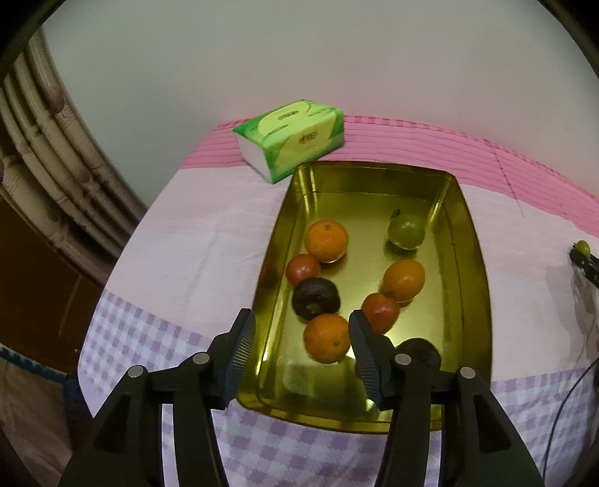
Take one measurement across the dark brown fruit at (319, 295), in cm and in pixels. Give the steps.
True span: about 3.7 cm
Edges: (291, 304), (338, 290)
Apparent span = sqrt((338 - 291)^2 + (304 - 290)^2) = 49 px
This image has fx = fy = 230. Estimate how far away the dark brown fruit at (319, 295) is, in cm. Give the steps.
Distance = focal length * true span / apparent span = 230 * 3.7 / 49 = 17.4 cm
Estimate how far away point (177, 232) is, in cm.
27.5
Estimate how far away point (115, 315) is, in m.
0.224
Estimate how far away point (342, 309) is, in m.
0.192
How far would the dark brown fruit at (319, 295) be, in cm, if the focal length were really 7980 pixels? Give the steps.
Distance = focal length * true span / apparent span = 7980 * 3.7 / 49 = 602.6 cm
